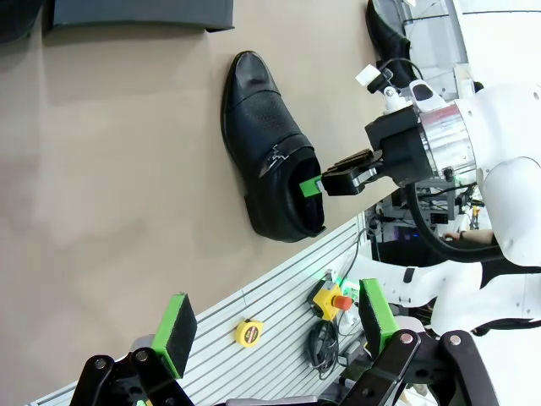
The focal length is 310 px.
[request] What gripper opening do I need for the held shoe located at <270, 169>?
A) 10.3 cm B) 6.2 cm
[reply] A
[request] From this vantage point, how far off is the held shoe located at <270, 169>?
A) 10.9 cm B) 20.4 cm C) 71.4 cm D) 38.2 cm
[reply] D
